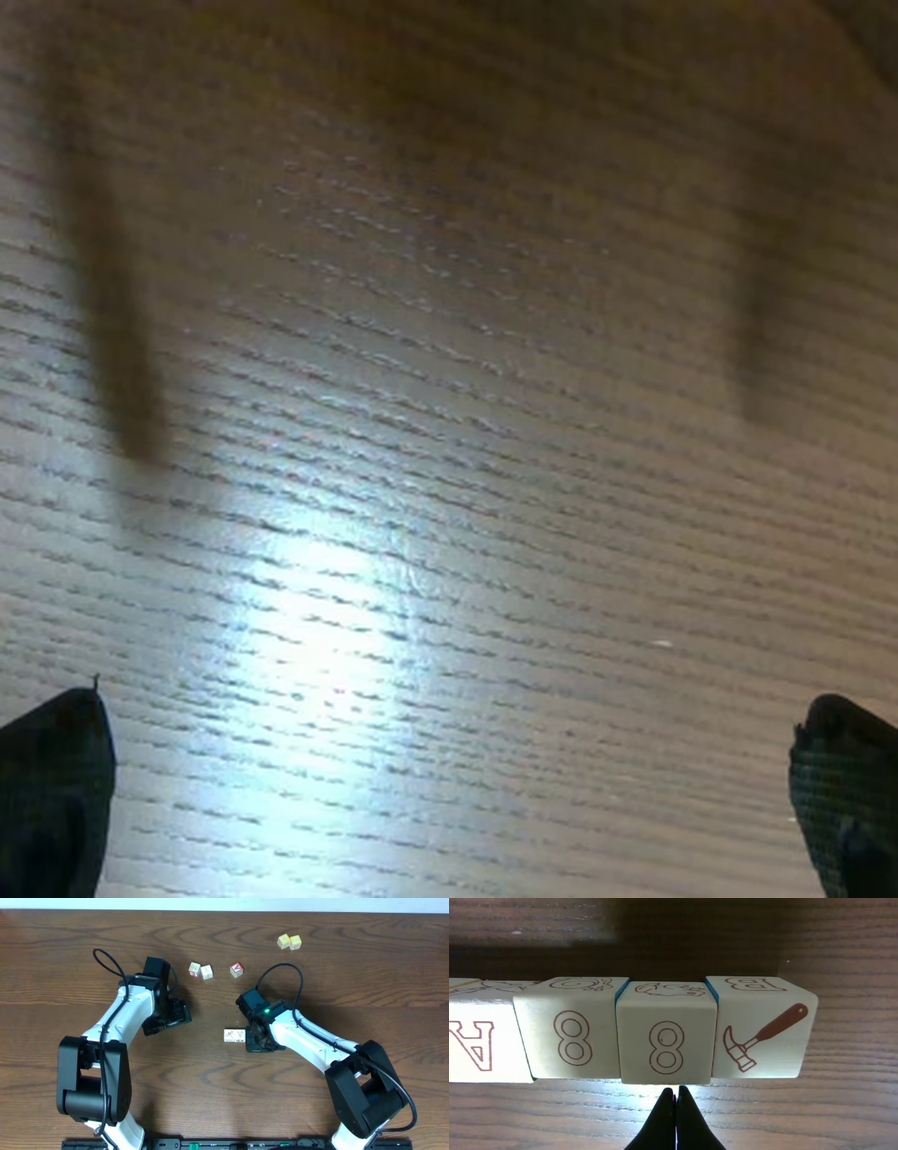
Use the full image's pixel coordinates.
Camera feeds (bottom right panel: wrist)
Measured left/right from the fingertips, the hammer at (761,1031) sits 0.029 m right.
